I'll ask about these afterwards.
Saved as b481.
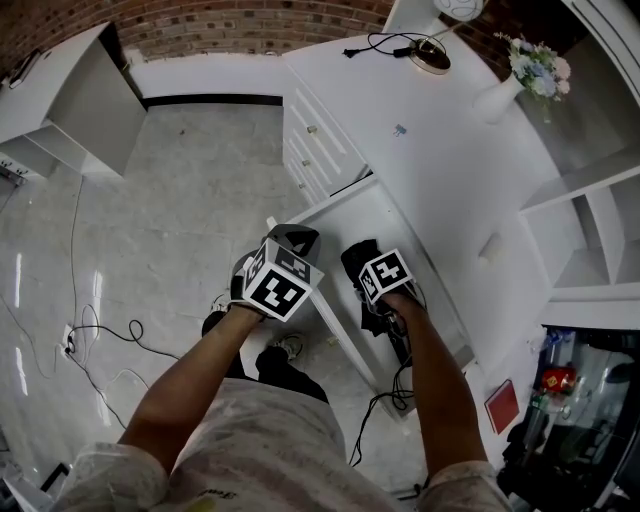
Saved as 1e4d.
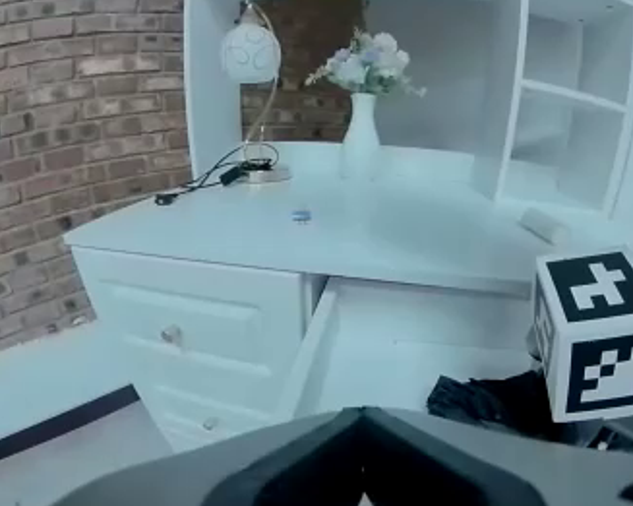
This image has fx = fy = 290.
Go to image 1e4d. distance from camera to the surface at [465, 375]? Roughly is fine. 31 cm
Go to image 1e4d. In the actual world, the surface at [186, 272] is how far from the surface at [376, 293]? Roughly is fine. 23 cm
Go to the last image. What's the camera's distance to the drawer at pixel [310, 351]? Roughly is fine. 26 cm
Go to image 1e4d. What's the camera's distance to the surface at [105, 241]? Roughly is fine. 38 cm
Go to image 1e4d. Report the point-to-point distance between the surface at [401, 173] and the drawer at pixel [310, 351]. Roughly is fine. 64 cm
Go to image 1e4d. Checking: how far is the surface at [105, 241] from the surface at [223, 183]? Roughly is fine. 29 cm
